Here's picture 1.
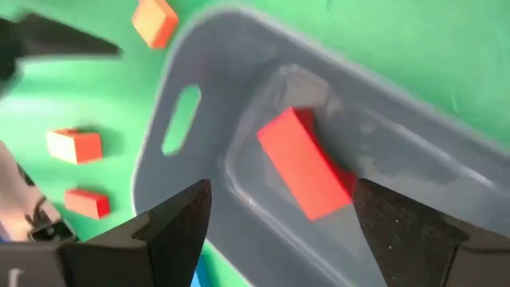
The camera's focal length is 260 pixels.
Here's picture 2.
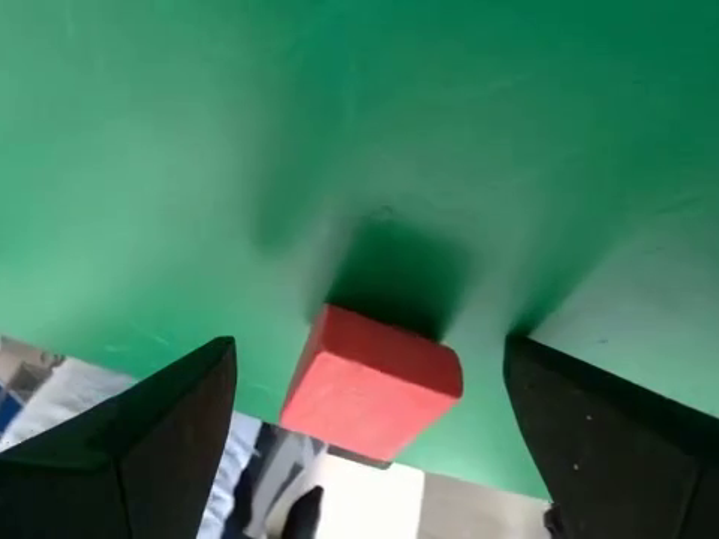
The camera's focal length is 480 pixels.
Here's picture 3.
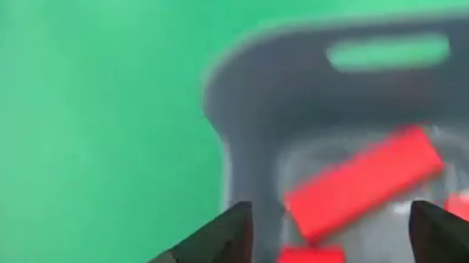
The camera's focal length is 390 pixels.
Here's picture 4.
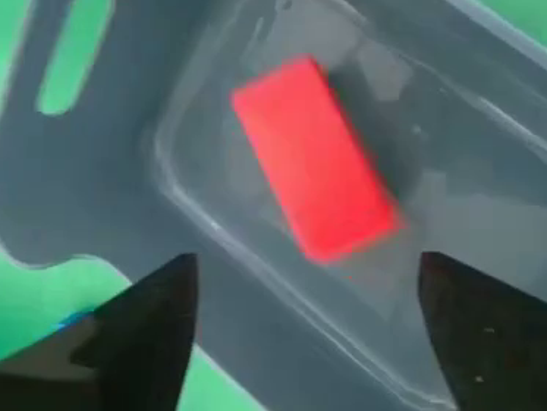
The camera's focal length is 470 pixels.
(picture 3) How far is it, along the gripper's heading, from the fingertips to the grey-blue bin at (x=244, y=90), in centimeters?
5.8 centimetres.
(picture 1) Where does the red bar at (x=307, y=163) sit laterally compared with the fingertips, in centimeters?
Right 1.8 centimetres.
